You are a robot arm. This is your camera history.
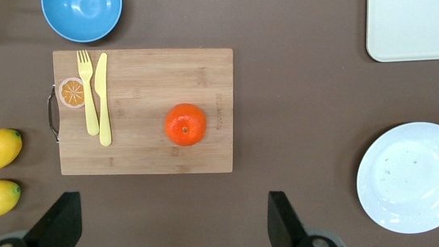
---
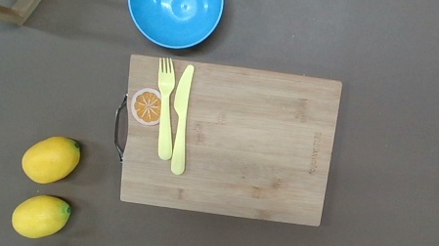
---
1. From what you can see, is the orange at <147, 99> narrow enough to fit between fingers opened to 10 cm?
yes
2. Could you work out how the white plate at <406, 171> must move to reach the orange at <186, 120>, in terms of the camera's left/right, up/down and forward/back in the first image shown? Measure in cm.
43.2 cm left, 11.2 cm up and 8.4 cm back
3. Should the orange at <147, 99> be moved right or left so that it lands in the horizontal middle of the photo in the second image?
right
